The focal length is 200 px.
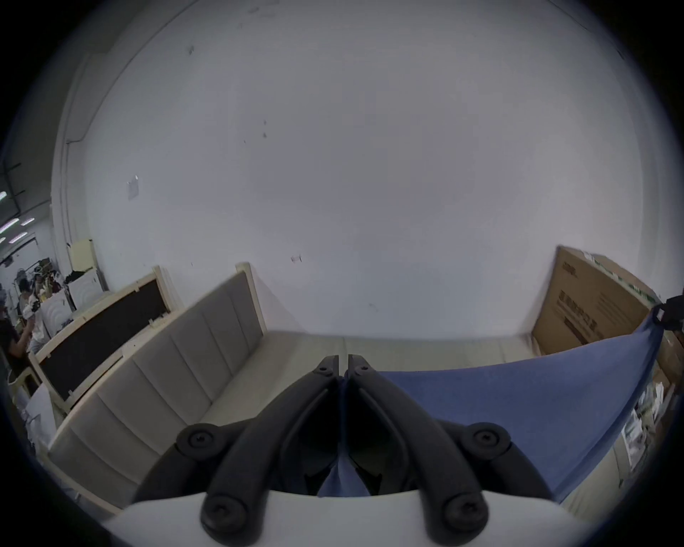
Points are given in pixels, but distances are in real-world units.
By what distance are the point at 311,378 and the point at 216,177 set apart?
1047mm

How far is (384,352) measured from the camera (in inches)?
33.21

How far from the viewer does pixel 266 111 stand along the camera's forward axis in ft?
2.07

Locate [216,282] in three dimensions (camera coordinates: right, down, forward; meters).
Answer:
(-0.719, 0.047, 1.016)

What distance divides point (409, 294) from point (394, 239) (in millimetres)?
251

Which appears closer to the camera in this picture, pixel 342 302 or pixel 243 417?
pixel 243 417

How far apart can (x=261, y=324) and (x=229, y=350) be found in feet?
0.94

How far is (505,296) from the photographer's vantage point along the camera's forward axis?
2.462 feet

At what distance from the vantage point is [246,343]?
2.792ft

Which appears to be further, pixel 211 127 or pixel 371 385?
pixel 211 127

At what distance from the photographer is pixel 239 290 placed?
0.84 metres

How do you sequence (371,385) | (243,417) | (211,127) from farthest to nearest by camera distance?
(211,127) → (243,417) → (371,385)

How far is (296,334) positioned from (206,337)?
1.541ft

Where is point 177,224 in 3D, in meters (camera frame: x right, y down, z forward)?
(-0.989, -0.301, 0.929)

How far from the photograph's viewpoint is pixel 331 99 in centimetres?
58.5

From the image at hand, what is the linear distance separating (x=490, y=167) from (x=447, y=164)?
18.6 centimetres

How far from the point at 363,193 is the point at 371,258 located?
10.18 inches

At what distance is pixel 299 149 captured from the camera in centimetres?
68.7

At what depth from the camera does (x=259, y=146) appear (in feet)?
2.30

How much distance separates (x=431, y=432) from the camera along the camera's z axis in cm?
4.7

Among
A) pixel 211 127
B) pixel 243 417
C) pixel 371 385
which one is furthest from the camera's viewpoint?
pixel 211 127

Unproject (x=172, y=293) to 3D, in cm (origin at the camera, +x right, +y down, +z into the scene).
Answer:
(-126.5, 14.3, 115.9)

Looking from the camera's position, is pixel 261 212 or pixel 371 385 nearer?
pixel 371 385
